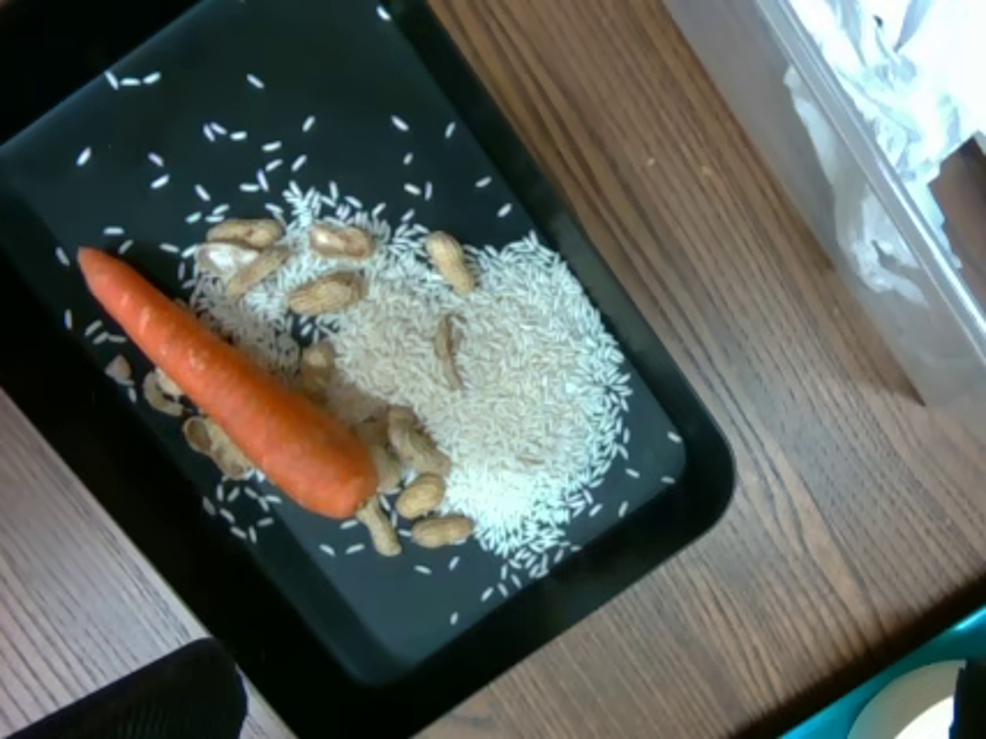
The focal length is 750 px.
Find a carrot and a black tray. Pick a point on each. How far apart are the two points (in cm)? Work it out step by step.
Carrot: at (312, 458), depth: about 25.8 cm
Black tray: at (40, 47), depth: about 25.1 cm
Offset in the image plane: about 16.6 cm
Depth offset = 25.8 - 25.1 = 0.7 cm
Total distance = sqrt(offset in the image plane^2 + depth offset^2) = sqrt(16.6^2 + 0.7^2) = 16.6 cm
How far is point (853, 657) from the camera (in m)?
0.32
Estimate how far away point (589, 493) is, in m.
0.30
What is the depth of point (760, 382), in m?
0.30
